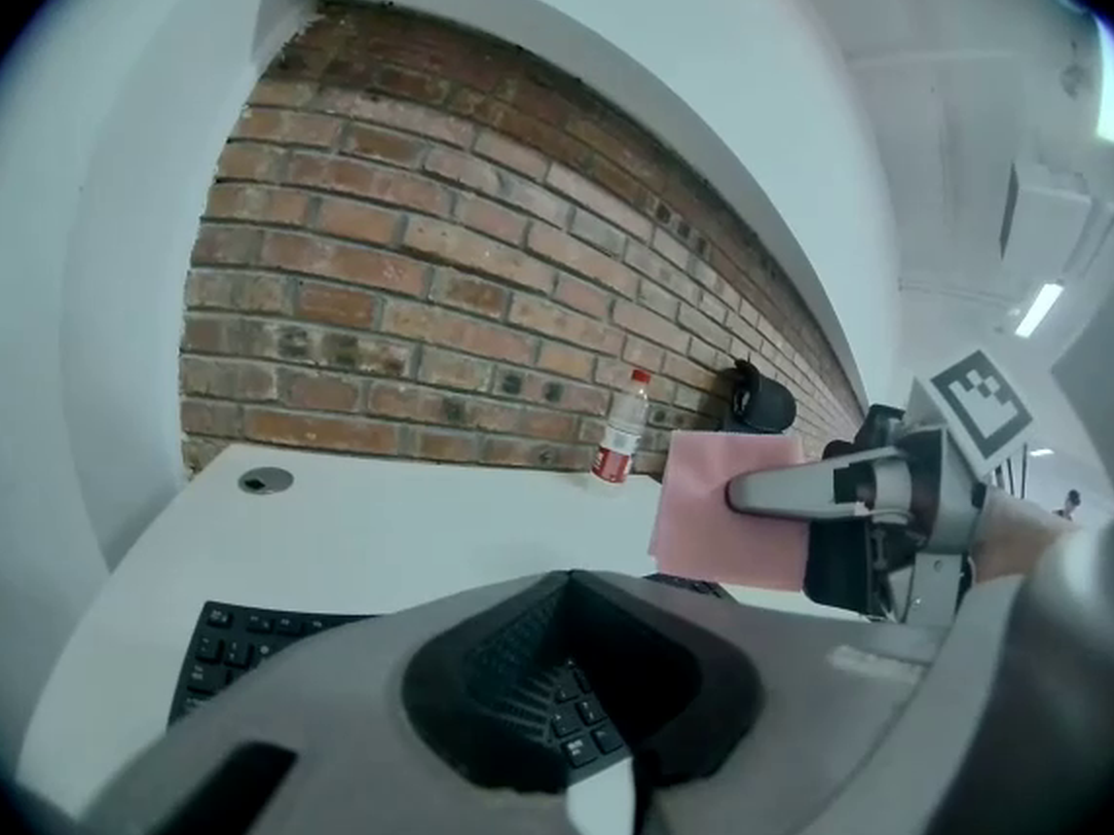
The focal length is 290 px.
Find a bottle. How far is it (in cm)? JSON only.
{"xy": [624, 427], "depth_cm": 47.5}
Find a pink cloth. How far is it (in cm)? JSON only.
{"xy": [702, 542], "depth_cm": 17.3}
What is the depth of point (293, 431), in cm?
33.4
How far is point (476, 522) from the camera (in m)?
0.338
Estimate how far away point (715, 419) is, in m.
0.789
